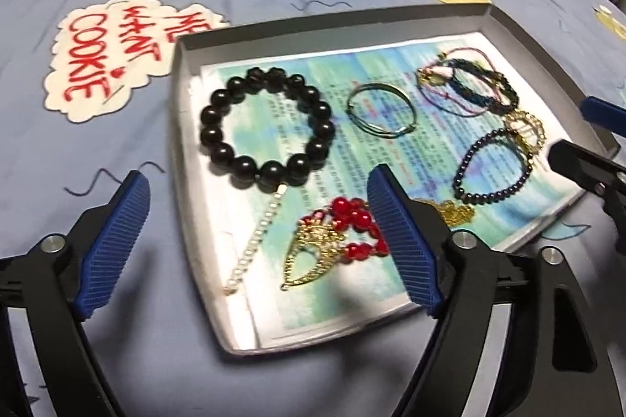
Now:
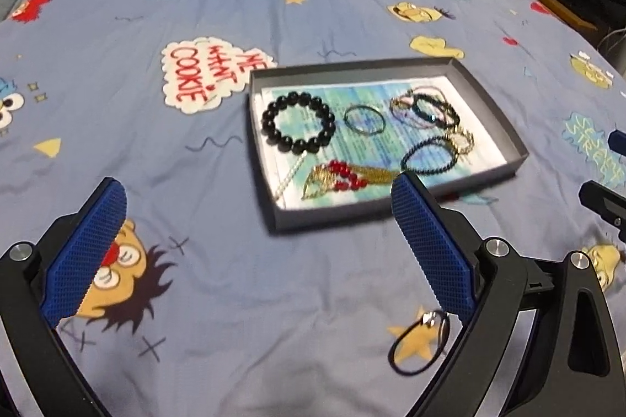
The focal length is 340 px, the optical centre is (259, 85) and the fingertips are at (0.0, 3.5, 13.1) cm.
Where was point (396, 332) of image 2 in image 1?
out of view
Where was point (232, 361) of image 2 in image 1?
out of view
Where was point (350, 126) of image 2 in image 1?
[359, 124]
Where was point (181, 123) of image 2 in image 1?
[64, 140]
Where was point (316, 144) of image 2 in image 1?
[302, 168]
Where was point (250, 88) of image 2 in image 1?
[179, 68]
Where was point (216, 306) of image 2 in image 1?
out of view
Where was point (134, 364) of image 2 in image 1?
out of view
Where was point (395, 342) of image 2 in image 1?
out of view
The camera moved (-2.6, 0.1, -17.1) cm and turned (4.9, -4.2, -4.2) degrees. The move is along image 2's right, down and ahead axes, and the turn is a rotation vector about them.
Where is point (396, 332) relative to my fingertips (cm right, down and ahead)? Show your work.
Same point in image 1: out of view, so can't triangulate
Depth by eye ~ 19.1 cm
Right of the camera ~ 10.3 cm
Down from the camera ~ 18.7 cm
From the fingertips = (right, down, depth) - fingertips = (10.3, 18.7, 19.1) - (0.0, 3.5, 13.1) = (10.3, 15.2, 6.0) cm
Between the fingers? no
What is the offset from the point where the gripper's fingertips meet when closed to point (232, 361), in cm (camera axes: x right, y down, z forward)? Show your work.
Same point in image 1: out of view, so can't triangulate
Depth by eye ~ 17.2 cm
Right of the camera ~ -1.8 cm
Down from the camera ~ 18.5 cm
From the fingertips = (right, down, depth) - fingertips = (-1.8, 18.5, 17.2) - (0.0, 3.5, 13.1) = (-1.8, 15.0, 4.1) cm
Between the fingers? no
